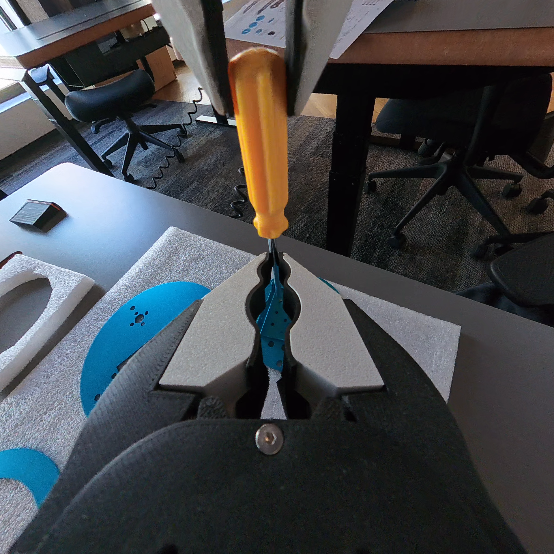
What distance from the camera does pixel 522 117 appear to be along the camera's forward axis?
674 millimetres

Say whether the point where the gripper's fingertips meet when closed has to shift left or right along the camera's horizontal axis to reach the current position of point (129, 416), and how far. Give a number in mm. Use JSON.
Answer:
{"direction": "left", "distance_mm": 36}

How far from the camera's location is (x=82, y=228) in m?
0.293

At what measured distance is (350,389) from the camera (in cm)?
6.4

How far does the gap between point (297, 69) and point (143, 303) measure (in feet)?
0.679

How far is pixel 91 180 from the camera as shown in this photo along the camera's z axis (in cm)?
35.6

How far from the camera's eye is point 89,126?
2.343 meters

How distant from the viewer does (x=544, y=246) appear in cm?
28.5

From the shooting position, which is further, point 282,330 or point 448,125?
point 448,125

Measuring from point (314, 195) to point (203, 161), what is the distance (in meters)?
0.912

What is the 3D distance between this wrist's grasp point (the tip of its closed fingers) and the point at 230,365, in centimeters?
9.3

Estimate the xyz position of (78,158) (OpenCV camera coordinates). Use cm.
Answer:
(-172.0, -102.3, 201.3)

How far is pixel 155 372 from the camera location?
0.224 feet

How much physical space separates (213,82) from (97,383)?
208mm

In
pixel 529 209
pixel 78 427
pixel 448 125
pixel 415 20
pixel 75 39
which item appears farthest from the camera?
pixel 529 209

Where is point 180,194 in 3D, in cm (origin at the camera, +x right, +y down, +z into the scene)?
(-62.0, -52.8, 149.4)

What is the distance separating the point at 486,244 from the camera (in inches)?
35.67

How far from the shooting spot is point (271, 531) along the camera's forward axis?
1.52 inches

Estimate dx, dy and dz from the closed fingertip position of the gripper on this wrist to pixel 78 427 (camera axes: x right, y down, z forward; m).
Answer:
(-0.137, 0.118, 0.008)

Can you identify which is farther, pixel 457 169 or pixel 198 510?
pixel 457 169

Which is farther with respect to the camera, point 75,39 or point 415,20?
point 75,39

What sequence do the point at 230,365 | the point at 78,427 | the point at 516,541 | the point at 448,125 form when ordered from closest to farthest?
1. the point at 516,541
2. the point at 230,365
3. the point at 78,427
4. the point at 448,125

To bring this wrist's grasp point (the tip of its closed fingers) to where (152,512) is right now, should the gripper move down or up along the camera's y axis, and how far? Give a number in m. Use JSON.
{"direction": "down", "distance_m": 0.056}

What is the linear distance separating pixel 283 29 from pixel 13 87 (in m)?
3.394

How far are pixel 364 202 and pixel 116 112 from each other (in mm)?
1541

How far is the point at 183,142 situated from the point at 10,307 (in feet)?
6.725

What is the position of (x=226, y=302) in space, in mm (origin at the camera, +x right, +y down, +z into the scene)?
(-21, 10, 95)
